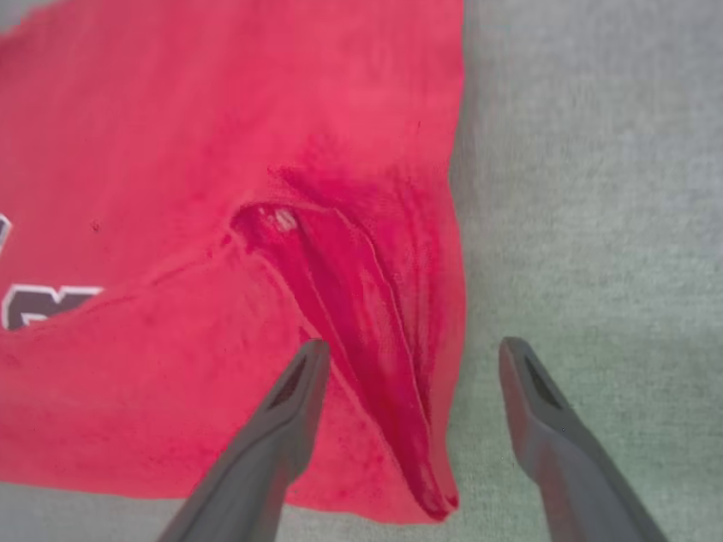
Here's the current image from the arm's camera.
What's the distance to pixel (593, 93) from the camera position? about 5.1 inches
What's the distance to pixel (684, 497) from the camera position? about 4.4 inches
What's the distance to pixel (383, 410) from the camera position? about 5.6 inches
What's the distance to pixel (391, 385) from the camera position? about 5.6 inches
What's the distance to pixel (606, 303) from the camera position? about 4.8 inches
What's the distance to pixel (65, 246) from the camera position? about 7.9 inches
